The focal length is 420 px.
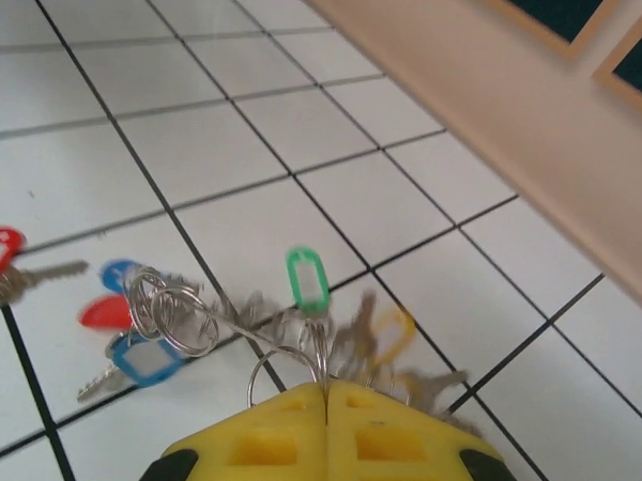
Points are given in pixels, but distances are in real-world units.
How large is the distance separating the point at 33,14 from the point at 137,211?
0.245 metres

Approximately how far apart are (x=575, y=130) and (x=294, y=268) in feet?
0.984

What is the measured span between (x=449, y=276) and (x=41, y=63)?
1.174 feet

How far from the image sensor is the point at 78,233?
9.76 inches

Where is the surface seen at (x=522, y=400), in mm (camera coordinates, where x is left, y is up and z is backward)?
(-126, -100, -261)

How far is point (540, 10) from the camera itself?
0.382 m

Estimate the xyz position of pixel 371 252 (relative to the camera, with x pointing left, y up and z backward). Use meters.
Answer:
(-0.036, -0.009, -0.303)

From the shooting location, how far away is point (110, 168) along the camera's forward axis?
286 millimetres

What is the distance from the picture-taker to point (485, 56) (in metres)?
0.432

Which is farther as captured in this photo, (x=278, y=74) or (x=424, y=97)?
(x=424, y=97)

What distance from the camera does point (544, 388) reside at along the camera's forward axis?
271 mm

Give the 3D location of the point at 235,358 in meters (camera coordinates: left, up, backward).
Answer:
(0.046, -0.064, -0.227)

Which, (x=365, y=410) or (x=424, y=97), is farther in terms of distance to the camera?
(x=424, y=97)

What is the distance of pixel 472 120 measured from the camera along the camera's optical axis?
46.3cm

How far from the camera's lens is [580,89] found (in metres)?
0.376

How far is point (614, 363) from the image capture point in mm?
301

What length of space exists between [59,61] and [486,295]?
382mm

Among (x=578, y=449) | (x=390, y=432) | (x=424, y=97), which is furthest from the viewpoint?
(x=424, y=97)

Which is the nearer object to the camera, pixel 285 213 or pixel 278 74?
pixel 285 213

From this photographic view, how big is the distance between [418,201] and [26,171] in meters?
0.284

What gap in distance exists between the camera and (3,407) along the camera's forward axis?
18.3 centimetres

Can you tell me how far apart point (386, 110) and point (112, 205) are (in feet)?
0.925

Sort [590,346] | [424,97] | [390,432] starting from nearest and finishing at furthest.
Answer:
[390,432]
[590,346]
[424,97]
